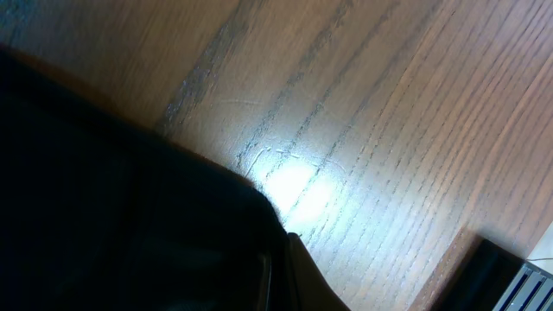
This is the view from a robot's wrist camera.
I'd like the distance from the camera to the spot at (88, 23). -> approx. 6.3 centimeters
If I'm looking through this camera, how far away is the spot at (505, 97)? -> approx. 12.4 centimeters
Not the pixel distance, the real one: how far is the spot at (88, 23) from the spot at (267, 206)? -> approx. 7.0 centimeters
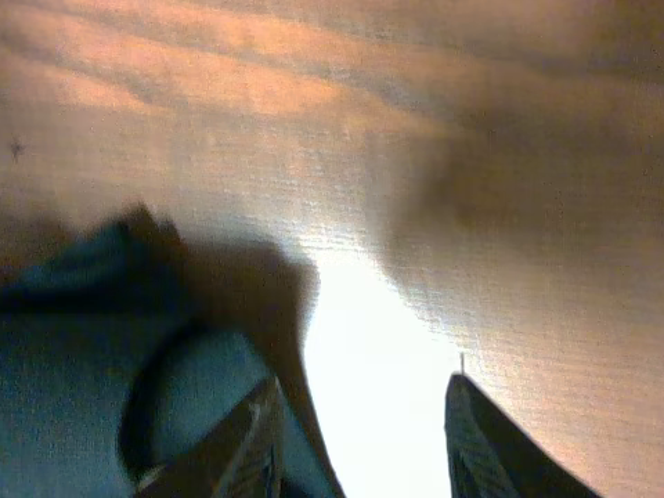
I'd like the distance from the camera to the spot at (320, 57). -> approx. 13.9 centimeters
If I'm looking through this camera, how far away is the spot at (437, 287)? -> approx. 14.0 centimeters
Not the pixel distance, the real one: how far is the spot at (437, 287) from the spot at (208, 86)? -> approx. 9.8 centimeters
